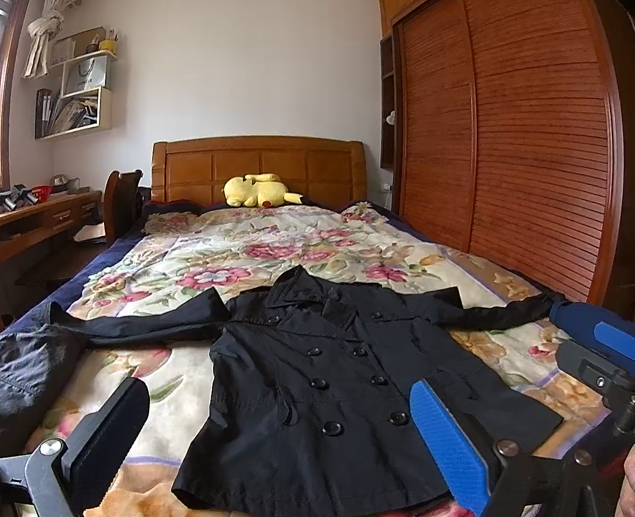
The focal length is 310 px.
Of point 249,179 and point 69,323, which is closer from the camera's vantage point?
point 69,323

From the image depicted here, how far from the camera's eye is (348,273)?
35.90 inches

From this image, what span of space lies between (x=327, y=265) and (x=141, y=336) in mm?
629

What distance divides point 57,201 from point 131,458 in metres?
1.638

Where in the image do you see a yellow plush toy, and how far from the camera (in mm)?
(258, 190), 1807 mm

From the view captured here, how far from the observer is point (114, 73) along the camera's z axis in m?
1.602

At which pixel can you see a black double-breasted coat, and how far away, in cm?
(327, 400), 38.9 cm

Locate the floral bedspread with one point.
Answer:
[164,375]

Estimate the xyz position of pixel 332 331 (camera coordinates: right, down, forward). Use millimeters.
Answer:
(30, 140, 591)

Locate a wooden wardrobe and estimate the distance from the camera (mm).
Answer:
[515,146], 949 mm

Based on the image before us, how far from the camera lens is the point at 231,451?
285 millimetres

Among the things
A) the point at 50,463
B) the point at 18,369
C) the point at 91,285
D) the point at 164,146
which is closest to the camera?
the point at 50,463

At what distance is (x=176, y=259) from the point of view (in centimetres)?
101.8

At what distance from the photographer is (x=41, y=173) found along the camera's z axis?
4.850 feet

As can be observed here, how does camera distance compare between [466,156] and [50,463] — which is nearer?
[50,463]

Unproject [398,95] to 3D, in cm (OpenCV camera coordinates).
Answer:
(52.6, -101.9, 172.5)

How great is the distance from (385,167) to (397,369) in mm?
1981

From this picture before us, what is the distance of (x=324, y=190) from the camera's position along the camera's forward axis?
2.101 m

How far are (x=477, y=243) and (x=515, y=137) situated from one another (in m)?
0.491

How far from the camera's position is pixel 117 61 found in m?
1.581

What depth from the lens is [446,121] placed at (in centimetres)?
136.1
